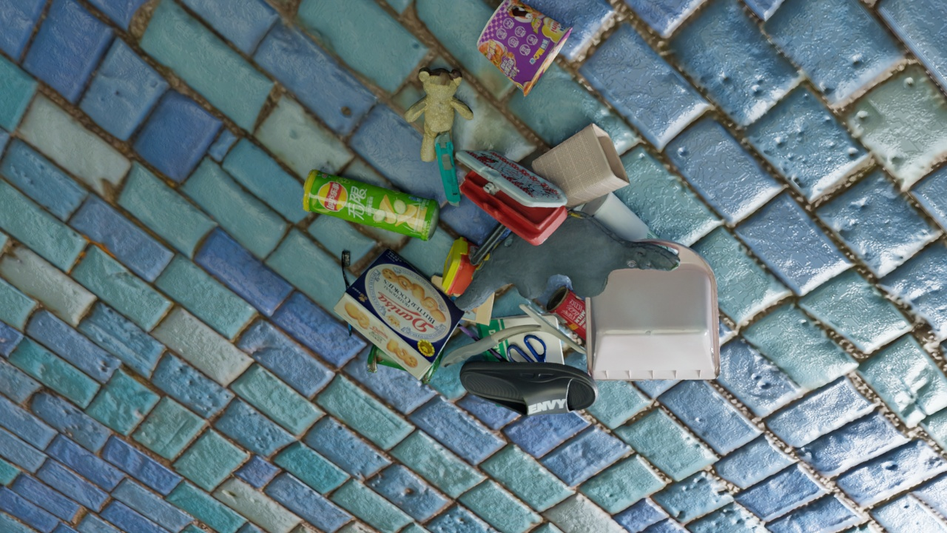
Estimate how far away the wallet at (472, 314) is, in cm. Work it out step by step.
Opposite edges: (430, 281), (494, 301)
True size ~ 12.0 cm
Size in the image = sqrt((494 - 430)**2 + (301 - 281)**2) = 67 px
Focal length ~ 680 px
Distance from the camera = focal length * true size / size in the image = 680 * 12.0 / 67 = 121.8 cm
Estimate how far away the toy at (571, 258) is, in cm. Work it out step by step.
Opposite edges: (472, 275), (678, 254)
True size ~ 31.8 cm
Size in the image = sqrt((678 - 472)**2 + (275 - 254)**2) = 207 px
Distance from the camera = focal length * true size / size in the image = 680 * 31.8 / 207 = 104.5 cm
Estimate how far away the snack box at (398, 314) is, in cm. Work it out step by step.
Opposite edges: (346, 283), (436, 366)
True size ~ 20.5 cm
Size in the image = sqrt((436 - 346)**2 + (366 - 283)**2) = 122 px
Distance from the camera = focal length * true size / size in the image = 680 * 20.5 / 122 = 114.3 cm
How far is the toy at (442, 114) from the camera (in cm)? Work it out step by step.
Opposite edges: (427, 67), (427, 161)
True size ~ 14.4 cm
Size in the image = 161 - 67 = 94 px
Distance from the camera = focal length * true size / size in the image = 680 * 14.4 / 94 = 104.2 cm
